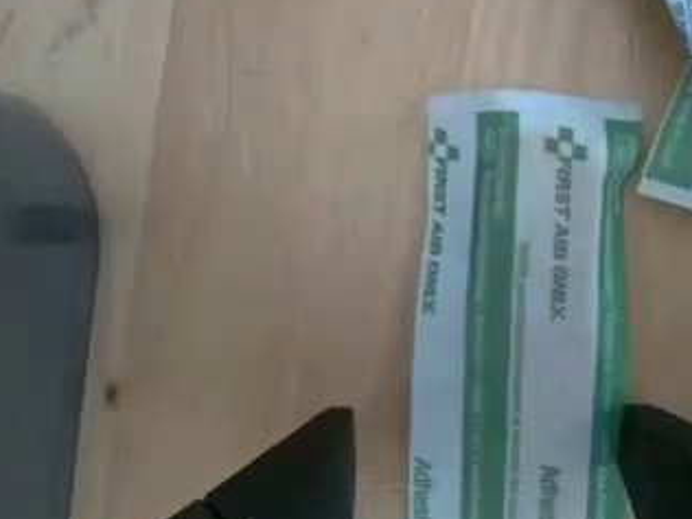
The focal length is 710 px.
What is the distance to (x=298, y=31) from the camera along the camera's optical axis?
4.31 inches

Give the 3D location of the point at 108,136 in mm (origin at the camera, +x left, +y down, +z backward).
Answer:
(37, -19, -118)

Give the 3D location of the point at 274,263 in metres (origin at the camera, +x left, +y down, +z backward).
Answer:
(0.011, 0.001, -0.113)

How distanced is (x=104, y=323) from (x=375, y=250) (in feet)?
0.154

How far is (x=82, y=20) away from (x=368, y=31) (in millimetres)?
46

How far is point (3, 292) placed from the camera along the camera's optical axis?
0.346ft

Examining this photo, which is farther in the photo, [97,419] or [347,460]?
[97,419]

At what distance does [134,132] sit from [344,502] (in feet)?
0.216

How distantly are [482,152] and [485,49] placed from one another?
1.5 cm

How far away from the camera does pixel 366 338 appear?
11.0 centimetres

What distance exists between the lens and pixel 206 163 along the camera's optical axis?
4.50 inches

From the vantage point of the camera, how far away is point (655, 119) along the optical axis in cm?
9.8

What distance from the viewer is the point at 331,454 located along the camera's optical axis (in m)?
0.088

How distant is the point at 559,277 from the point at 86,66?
80 millimetres

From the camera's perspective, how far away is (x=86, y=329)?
119 millimetres

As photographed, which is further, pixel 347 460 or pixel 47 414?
pixel 47 414

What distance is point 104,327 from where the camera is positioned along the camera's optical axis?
12.0 centimetres

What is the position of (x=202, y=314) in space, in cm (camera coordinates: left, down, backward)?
(2.3, 0.9, -11.6)

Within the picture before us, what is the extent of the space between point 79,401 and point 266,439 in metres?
0.032

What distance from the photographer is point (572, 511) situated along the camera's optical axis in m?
0.103
